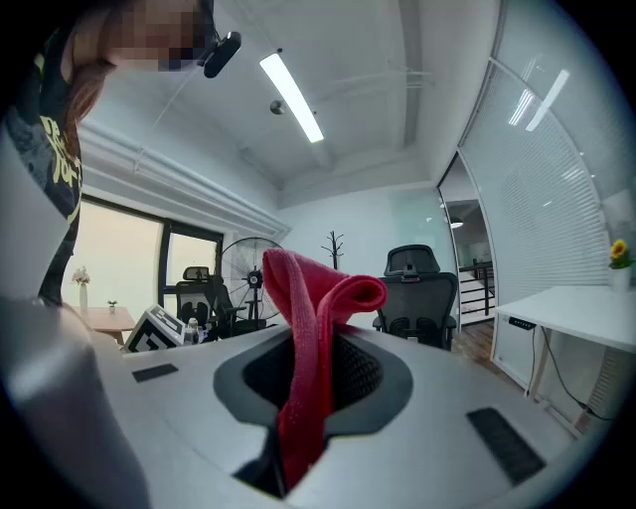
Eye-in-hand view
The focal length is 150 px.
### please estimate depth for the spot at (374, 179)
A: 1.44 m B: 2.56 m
B: 2.56 m

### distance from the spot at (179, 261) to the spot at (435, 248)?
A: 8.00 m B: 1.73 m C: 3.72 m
C: 3.72 m

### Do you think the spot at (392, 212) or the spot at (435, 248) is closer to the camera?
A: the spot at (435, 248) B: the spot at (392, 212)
A: the spot at (435, 248)

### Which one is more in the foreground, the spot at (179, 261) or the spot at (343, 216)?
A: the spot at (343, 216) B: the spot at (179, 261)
B: the spot at (179, 261)

